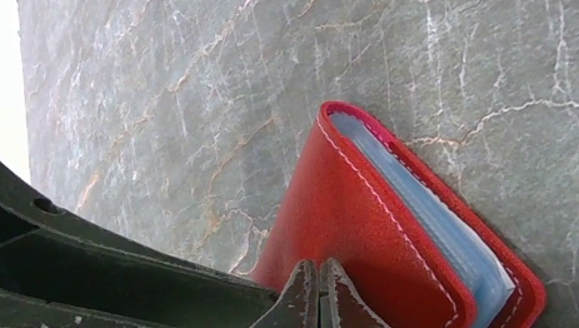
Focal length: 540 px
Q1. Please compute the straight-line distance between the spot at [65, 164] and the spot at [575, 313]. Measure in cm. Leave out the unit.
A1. 45.9

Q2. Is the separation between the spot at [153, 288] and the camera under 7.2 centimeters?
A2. nope

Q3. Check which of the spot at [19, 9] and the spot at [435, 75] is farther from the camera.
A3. spot at [19, 9]

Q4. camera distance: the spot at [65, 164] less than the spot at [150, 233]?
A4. nope

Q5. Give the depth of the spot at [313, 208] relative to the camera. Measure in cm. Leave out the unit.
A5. 15.3

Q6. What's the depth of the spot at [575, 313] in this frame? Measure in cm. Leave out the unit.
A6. 10.4

